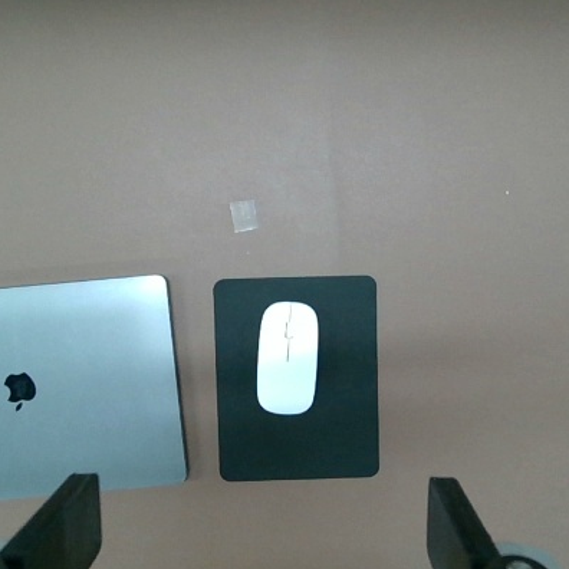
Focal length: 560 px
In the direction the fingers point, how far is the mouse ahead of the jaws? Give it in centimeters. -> 37.6
